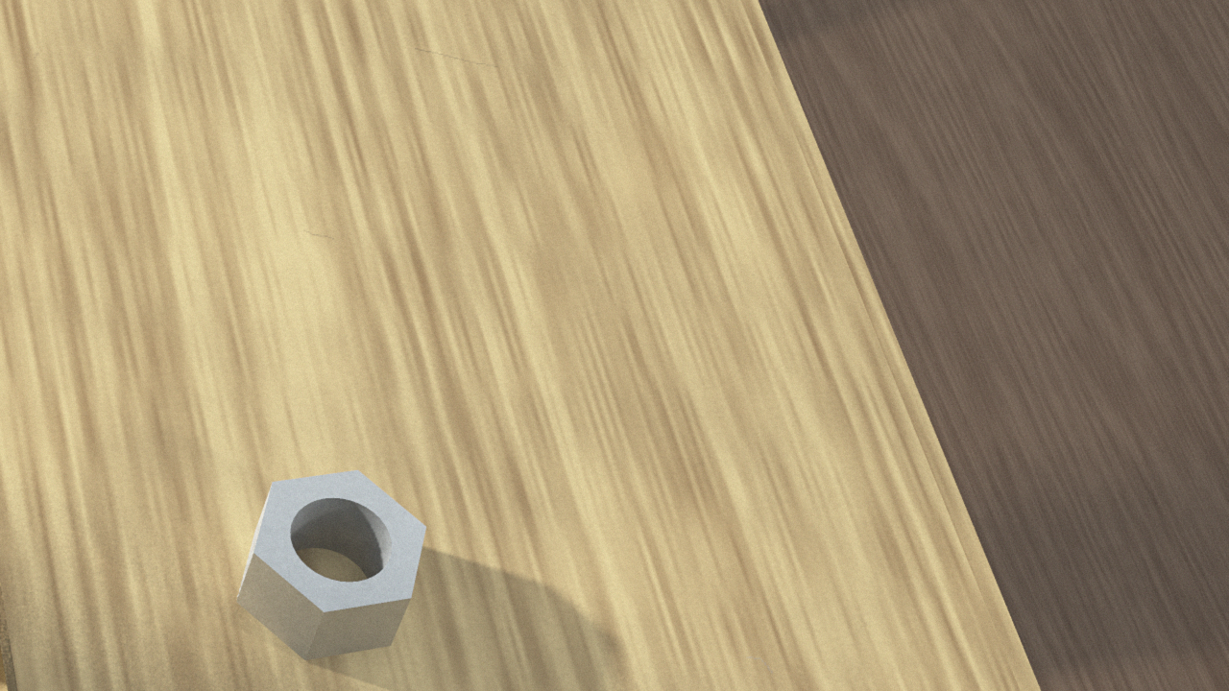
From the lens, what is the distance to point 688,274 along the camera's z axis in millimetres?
538

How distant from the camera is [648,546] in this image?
0.49 metres

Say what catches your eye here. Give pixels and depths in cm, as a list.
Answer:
- nut (349,532): 46.6 cm

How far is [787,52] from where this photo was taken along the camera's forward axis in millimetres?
1960

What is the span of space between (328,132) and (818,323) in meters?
0.10

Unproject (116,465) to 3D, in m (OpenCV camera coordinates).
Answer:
(-0.081, 0.020, 0.468)

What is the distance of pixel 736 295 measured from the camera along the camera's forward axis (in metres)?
0.54

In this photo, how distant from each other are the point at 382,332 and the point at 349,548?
0.05 meters

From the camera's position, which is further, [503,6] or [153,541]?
[503,6]

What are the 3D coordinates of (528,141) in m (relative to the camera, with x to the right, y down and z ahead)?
(-0.016, -0.039, 0.548)

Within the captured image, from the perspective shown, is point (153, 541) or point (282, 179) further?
point (282, 179)

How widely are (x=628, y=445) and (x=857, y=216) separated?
4.528 ft

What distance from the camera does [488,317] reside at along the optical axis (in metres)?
0.52

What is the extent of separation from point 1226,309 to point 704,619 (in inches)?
58.80

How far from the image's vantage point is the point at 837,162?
6.237 ft

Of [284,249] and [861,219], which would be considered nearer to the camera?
[284,249]

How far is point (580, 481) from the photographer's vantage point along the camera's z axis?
496 millimetres

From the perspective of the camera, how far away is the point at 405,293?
1.682 feet
